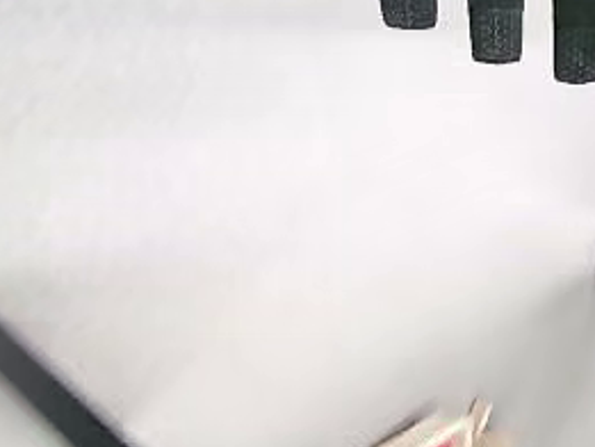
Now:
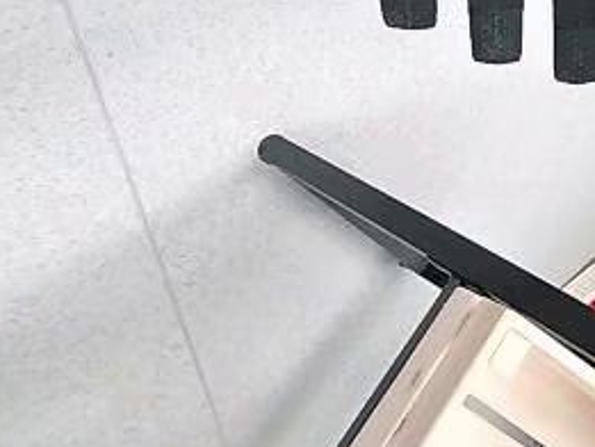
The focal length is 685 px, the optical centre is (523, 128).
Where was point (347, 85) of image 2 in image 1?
[75, 234]
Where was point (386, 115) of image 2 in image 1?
[118, 273]
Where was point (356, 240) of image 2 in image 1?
[37, 421]
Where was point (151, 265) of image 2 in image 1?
out of view
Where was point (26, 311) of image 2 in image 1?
out of view
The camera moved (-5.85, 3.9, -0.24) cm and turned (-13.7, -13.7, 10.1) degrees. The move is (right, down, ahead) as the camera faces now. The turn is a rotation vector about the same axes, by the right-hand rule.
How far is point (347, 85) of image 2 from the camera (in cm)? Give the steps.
Match in image 1: (75, 234)
Lens distortion: small
With the camera's turn undone = (75, 234) rotated by (13.7, 13.7, -10.1) degrees = (294, 121)
Parallax in x = 294 - 347 = -53 px
Pixels from centre = 294 - 523 = -229 px
Depth = (focal length × move right - pixels from centre × move ahead) / parallax = (685 × (-5.85) - (-229) × (-0.24)) / (-53) = (-4007.25 - 54.96) / (-53) = -4062.21 / (-53) = 76.6 cm
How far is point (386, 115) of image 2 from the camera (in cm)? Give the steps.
Match in image 1: (118, 273)
Lens distortion: small
With the camera's turn undone = (118, 273) rotated by (13.7, 13.7, -10.1) degrees = (336, 148)
Parallax in x = 336 - 386 = -50 px
Pixels from centre = 336 - 523 = -187 px
Depth = (focal length × move right - pixels from centre × move ahead) / parallax = (685 × (-5.85) - (-187) × (-0.24)) / (-50) = (-4007.25 - 44.88) / (-50) = -4052.13 / (-50) = 81.0 cm
